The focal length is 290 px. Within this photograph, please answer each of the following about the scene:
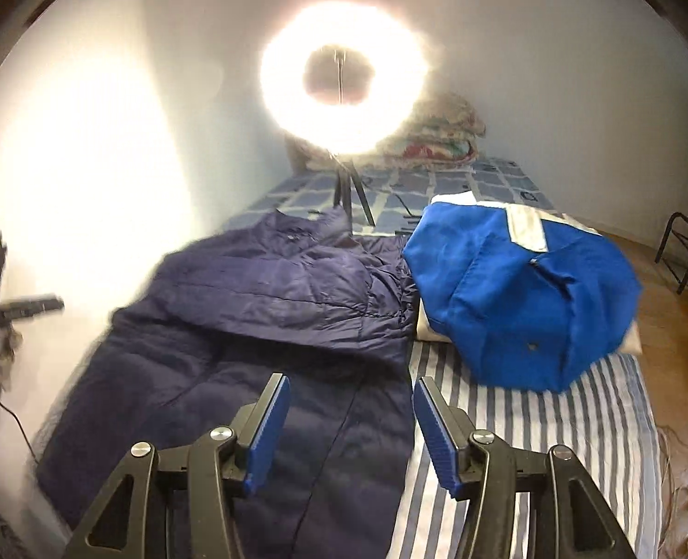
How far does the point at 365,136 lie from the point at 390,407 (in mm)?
422

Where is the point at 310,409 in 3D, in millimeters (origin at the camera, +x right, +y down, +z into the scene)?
(-36, 134, 275)

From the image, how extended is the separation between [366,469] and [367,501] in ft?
0.105

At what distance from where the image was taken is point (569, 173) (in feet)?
3.685

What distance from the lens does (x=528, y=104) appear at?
1.006 metres

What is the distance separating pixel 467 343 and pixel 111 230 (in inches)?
25.09

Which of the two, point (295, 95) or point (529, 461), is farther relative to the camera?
point (295, 95)

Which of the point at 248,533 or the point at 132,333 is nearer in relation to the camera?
the point at 248,533

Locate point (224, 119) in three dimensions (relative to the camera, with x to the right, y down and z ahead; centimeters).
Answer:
(-34.5, -46.8, 68.7)

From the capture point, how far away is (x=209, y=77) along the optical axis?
578 mm

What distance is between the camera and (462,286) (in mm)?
310

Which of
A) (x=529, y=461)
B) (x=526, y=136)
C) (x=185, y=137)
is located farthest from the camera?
(x=526, y=136)

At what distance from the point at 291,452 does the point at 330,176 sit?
0.928 meters

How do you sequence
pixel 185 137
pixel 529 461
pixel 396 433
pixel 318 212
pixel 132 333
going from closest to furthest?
pixel 529 461 < pixel 396 433 < pixel 132 333 < pixel 185 137 < pixel 318 212

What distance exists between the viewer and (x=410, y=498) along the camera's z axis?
0.663 feet

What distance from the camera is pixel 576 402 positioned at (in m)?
0.237

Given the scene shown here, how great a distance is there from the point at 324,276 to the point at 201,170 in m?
0.489

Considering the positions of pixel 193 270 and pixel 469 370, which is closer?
pixel 469 370

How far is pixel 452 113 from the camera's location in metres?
0.855

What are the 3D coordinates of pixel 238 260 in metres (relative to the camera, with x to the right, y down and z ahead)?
(-0.205, -0.040, 0.532)

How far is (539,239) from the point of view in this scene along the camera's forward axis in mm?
324

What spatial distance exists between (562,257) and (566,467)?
338 millimetres

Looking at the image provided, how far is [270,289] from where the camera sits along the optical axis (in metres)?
0.452
